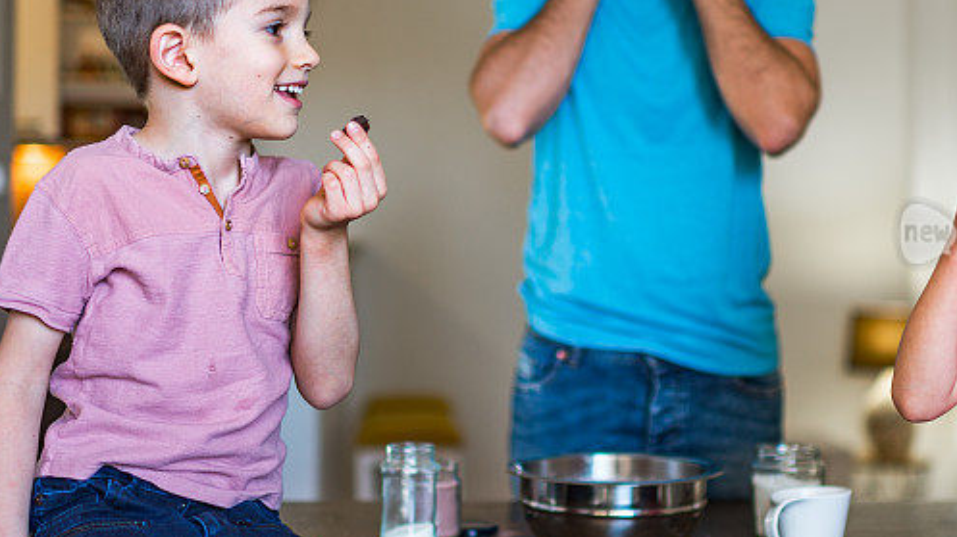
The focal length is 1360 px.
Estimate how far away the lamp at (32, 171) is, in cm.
450.8
